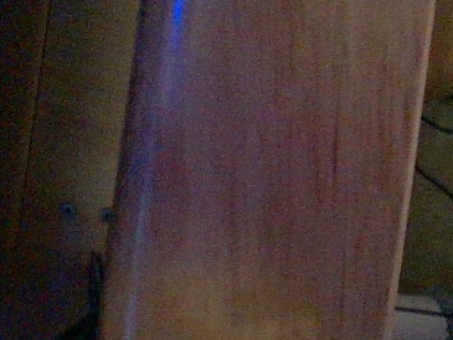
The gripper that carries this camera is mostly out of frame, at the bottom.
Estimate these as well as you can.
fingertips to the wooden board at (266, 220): 0.037 metres
